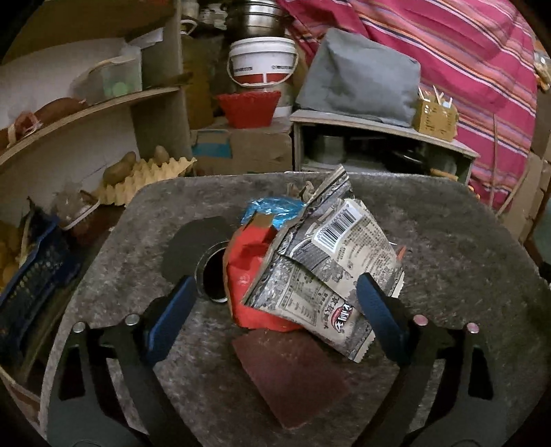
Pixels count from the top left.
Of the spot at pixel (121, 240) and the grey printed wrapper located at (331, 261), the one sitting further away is the spot at pixel (121, 240).
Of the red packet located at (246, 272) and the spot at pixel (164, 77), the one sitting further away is the spot at pixel (164, 77).
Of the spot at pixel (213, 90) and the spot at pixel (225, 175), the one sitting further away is the spot at pixel (213, 90).
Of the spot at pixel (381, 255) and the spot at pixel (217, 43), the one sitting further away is the spot at pixel (217, 43).
